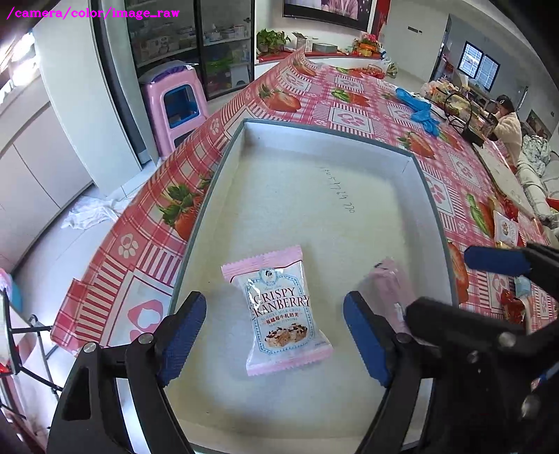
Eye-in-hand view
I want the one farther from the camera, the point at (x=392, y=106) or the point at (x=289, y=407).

the point at (x=392, y=106)

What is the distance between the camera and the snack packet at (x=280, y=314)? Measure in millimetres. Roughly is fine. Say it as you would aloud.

one hundred twenty-six millimetres

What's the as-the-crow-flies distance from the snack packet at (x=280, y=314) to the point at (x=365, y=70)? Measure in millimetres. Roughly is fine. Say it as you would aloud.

three thousand three hundred thirty-one millimetres

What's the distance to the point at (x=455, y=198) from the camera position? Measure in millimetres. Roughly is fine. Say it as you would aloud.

two hundred thirty-two millimetres

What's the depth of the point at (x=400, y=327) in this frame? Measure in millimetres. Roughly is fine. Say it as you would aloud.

one hundred twenty-nine millimetres

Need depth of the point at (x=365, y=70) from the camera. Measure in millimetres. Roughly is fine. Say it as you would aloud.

two thousand eighty-nine millimetres

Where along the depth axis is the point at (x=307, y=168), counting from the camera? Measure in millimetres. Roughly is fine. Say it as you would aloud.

two hundred twenty-two millimetres

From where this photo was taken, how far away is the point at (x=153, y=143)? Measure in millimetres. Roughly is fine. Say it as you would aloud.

nine hundred twenty millimetres

